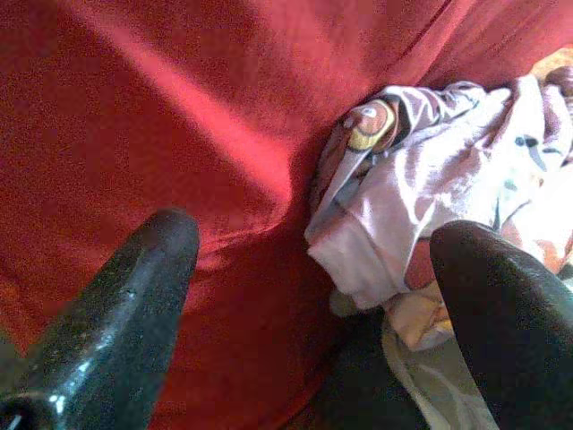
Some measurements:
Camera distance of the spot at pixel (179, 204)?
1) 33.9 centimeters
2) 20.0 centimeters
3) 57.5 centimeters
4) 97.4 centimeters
2) 20.0 centimeters
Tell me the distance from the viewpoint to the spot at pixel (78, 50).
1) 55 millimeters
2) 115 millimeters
2) 115 millimeters
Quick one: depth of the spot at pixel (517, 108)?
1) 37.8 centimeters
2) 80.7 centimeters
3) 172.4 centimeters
1) 37.8 centimeters
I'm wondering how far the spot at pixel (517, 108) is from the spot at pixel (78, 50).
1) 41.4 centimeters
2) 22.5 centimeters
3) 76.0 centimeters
1) 41.4 centimeters
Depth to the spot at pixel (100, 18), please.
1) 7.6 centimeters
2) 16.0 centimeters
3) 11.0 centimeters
3) 11.0 centimeters
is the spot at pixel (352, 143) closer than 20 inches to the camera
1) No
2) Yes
2) Yes
